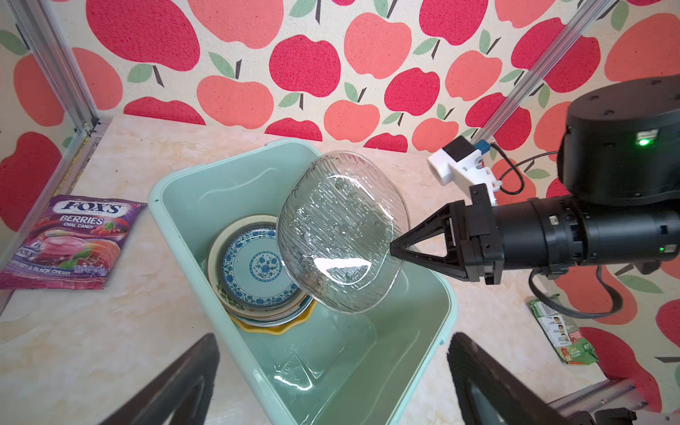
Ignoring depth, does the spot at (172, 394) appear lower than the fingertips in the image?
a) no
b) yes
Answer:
b)
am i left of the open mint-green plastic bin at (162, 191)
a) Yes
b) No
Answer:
b)
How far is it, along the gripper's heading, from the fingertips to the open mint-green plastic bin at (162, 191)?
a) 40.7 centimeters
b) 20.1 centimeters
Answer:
b)
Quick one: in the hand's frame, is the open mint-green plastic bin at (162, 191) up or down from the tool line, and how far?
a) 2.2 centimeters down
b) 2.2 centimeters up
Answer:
a)
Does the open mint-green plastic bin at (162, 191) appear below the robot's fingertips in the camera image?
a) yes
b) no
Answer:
b)
